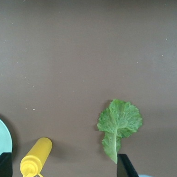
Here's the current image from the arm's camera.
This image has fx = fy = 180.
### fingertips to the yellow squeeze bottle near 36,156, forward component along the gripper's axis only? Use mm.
221 mm from the fingertips.

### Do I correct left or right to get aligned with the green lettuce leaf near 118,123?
Confirmed: right.

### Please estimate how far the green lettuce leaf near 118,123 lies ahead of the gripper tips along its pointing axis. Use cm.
Approximately 32.5 cm.

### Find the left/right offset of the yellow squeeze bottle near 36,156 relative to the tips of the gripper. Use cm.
Close to 7.9 cm to the left.

